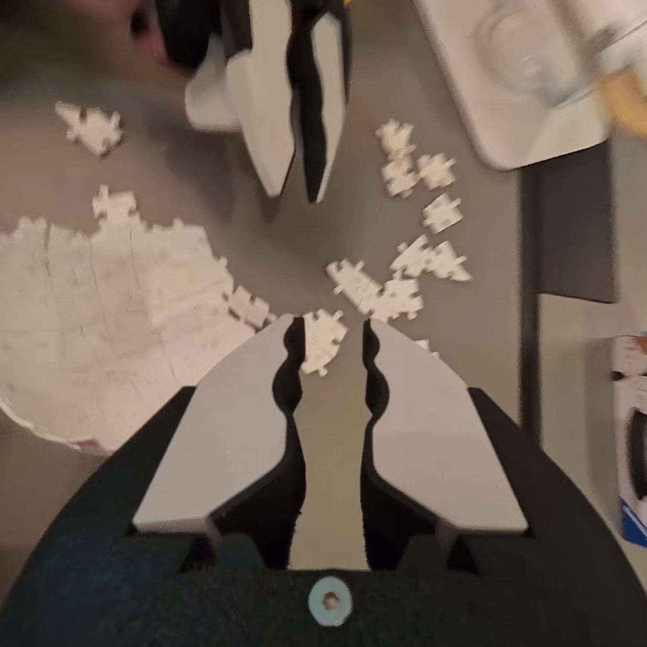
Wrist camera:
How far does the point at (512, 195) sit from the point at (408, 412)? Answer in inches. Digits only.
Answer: 13.8
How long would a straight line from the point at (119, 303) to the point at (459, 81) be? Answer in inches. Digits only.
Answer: 14.4
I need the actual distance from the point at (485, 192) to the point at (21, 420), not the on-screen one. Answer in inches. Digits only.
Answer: 15.1
